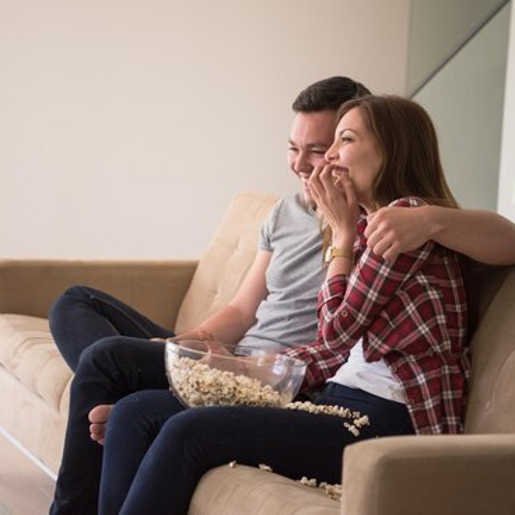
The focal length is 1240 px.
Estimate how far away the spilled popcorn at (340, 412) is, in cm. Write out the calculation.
Edges: (289, 403), (360, 432)
Real size ≈ 12.7 cm
Size in pixels = √((360 - 289)² + (432 - 403)²) = 77 px
Distance from the camera = focal length · real size / size in pixels = 1240 · 12.7 / 77 = 204.5 cm
